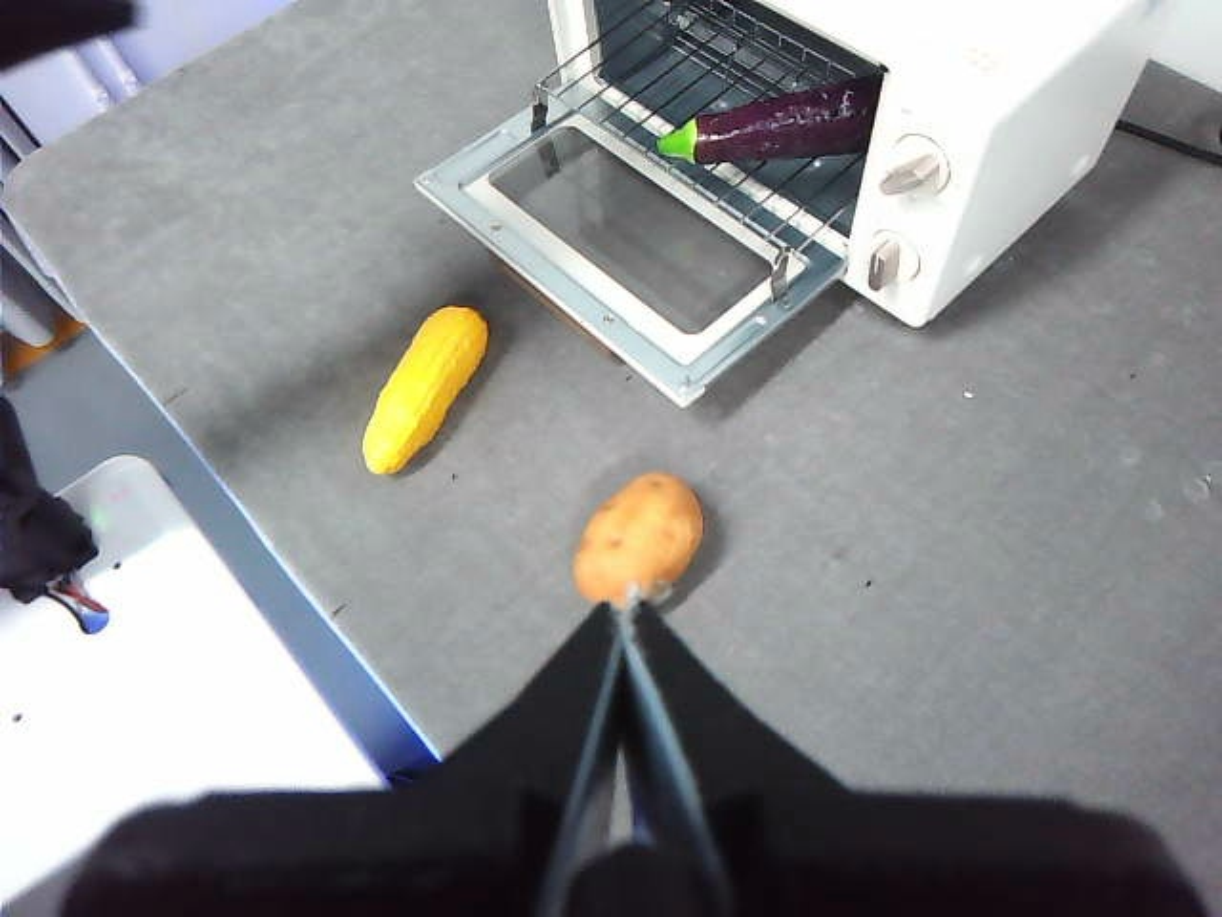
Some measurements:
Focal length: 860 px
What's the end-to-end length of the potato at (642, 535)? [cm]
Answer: Approx. 9.0cm
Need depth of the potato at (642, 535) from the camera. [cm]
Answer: Approx. 49.3cm
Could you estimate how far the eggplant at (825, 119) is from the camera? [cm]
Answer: Approx. 55.4cm
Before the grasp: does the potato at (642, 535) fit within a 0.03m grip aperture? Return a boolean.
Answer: False
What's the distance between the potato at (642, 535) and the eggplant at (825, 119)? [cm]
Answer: Approx. 29.4cm
